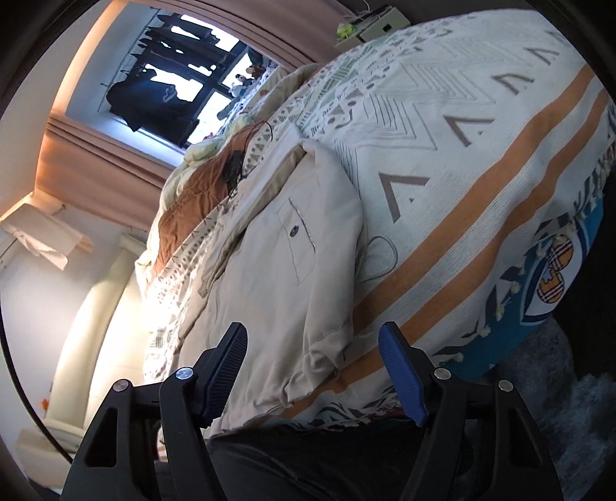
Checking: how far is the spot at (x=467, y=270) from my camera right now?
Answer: 12.0 centimetres or so.
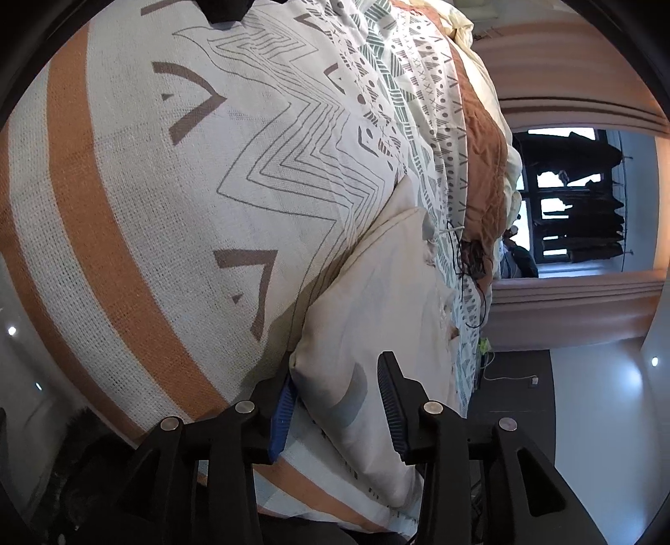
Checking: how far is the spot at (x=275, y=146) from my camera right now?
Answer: 11.5 centimetres or so.
